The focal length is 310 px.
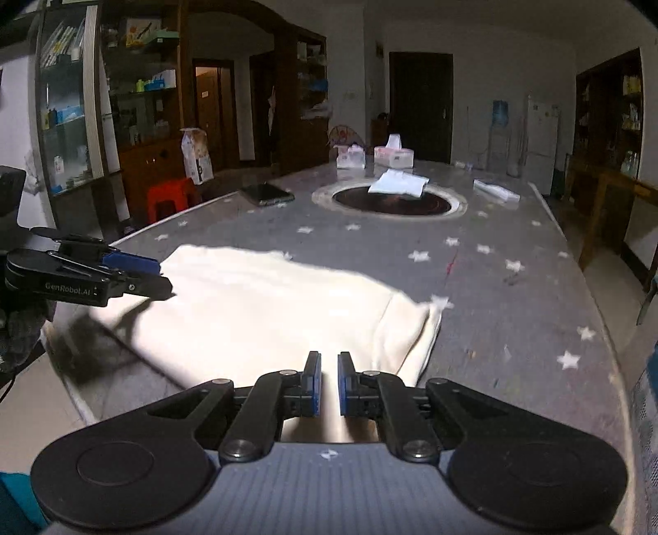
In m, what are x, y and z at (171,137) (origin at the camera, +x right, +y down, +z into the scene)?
(-1.241, -1.169, 1.983)

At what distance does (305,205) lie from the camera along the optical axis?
533 millimetres

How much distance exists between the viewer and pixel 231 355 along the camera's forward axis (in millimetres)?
167

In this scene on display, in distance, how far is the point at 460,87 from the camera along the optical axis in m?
3.642

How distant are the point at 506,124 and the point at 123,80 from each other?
4734 millimetres

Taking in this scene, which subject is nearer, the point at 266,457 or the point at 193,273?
the point at 266,457

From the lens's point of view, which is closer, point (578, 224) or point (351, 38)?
point (578, 224)

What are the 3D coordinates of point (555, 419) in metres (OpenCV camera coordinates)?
(0.150, 0.088, 0.146)

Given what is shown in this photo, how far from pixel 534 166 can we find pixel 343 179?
4.146m

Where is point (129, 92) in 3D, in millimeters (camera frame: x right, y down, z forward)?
(-1495, -1445, 1581)

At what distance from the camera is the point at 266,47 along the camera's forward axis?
3.703 m

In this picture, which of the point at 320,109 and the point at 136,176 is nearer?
the point at 136,176

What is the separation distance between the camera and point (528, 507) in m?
0.031

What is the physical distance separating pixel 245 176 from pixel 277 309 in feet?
14.647

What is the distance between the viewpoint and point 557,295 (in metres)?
0.268

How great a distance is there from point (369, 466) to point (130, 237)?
546 mm

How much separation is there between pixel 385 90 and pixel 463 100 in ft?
4.118

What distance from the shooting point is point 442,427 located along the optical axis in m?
0.070

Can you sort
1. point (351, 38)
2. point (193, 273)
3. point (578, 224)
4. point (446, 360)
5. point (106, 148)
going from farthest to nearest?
point (351, 38) > point (578, 224) > point (106, 148) > point (193, 273) > point (446, 360)

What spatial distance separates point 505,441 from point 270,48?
5339 millimetres

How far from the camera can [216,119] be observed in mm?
4452

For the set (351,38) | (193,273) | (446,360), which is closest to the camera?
(446,360)

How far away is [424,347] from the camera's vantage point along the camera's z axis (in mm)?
197
